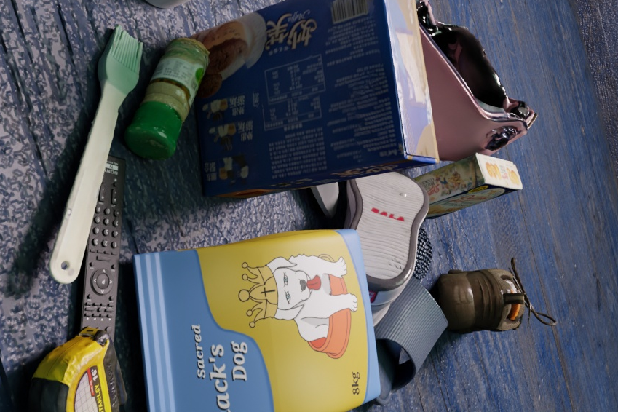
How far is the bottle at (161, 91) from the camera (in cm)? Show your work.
Edges: (197, 40), (142, 157)
Real size parallel to the image plane ≈ 10.8 cm
Size in the image = √((197 − 142)² + (157 − 40)²) = 129 px
Focal length ≈ 670 px
Distance from the camera = focal length × real size / size in the image = 670 × 10.8 / 129 = 56.1 cm
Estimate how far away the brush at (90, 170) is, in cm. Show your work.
Edges: (128, 33), (66, 283)
Real size parallel to the image plane ≈ 19.1 cm
Size in the image = √((128 − 66)² + (283 − 33)²) = 258 px
Distance from the camera = focal length × real size / size in the image = 670 × 19.1 / 258 = 49.6 cm
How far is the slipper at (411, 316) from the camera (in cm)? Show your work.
Edges: (422, 228), (378, 404)
Real size parallel to the image plane ≈ 22.2 cm
Size in the image = √((422 − 378)² + (404 − 228)²) = 181 px
Distance from the camera = focal length × real size / size in the image = 670 × 22.2 / 181 = 82.2 cm
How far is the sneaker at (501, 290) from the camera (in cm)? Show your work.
Edges: (447, 328), (552, 317)
Real size parallel to the image plane ≈ 14.8 cm
Size in the image = √((552 − 447)² + (328 − 317)²) = 106 px
Distance from the camera = focal length × real size / size in the image = 670 × 14.8 / 106 = 93.5 cm
